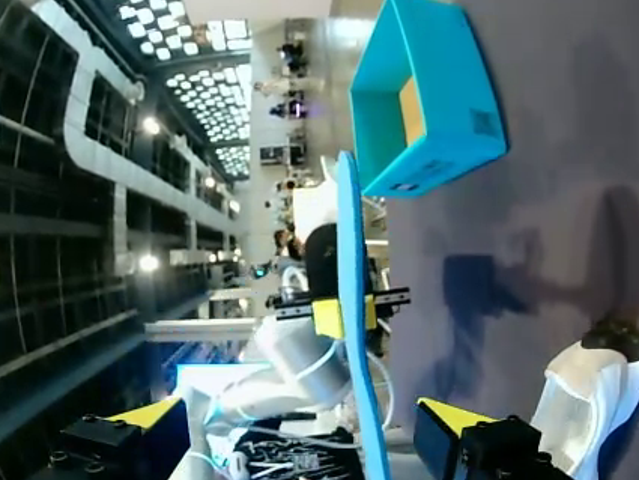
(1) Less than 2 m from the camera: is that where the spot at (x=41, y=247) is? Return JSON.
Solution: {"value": false}
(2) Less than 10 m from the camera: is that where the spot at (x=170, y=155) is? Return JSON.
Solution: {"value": true}
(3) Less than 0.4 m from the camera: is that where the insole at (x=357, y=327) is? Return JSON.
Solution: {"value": true}
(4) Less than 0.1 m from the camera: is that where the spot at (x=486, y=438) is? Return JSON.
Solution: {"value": true}
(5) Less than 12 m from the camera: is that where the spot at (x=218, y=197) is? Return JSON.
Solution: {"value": true}
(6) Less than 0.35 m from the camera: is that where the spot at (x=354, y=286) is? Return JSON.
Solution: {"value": true}
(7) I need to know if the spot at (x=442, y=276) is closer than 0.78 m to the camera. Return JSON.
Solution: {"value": true}
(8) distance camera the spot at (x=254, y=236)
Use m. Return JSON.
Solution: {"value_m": 7.47}
